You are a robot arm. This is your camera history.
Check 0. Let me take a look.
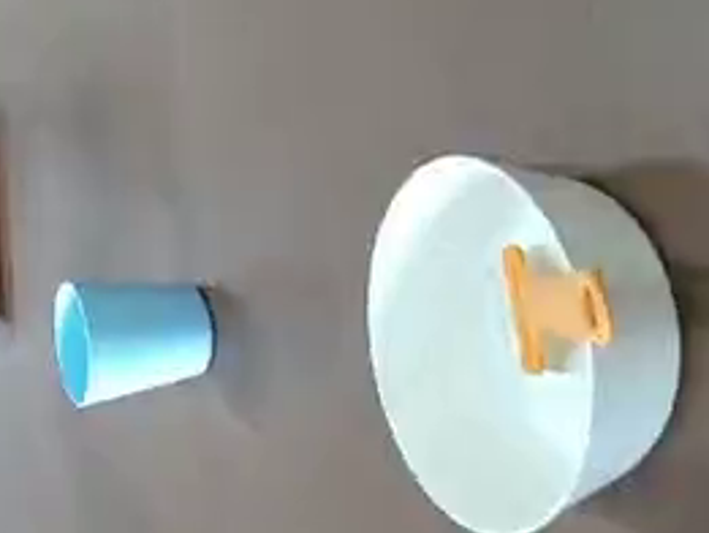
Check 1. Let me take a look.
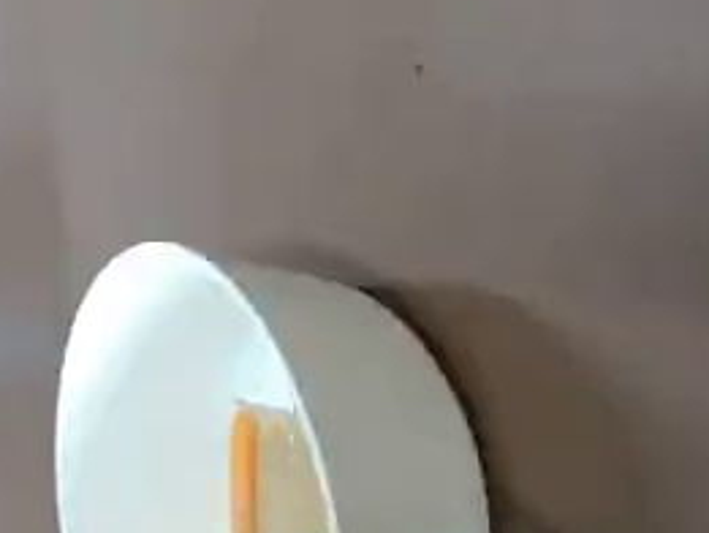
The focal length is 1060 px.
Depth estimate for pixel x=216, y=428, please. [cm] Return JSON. {"value_cm": 25.2}
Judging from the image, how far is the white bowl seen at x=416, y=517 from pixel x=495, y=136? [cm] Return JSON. {"value_cm": 7.1}
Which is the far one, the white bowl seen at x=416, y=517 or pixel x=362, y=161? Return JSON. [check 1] {"value": "pixel x=362, y=161"}
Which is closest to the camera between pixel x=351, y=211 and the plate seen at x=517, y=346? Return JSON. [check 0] {"value": "plate seen at x=517, y=346"}
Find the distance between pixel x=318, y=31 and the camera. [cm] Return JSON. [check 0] {"value_cm": 49.0}
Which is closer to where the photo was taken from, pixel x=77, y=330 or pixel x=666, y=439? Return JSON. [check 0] {"value": "pixel x=666, y=439"}
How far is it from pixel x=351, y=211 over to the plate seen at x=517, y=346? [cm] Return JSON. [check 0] {"value_cm": 14.9}
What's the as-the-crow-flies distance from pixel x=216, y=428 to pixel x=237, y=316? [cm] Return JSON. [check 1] {"value_cm": 3.6}
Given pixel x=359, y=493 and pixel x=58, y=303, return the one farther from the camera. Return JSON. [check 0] {"value": "pixel x=58, y=303"}
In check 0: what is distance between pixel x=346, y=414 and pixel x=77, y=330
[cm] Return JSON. {"value_cm": 21.9}
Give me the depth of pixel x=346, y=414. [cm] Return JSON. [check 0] {"value_cm": 51.0}
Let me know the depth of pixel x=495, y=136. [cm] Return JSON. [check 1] {"value_cm": 19.8}
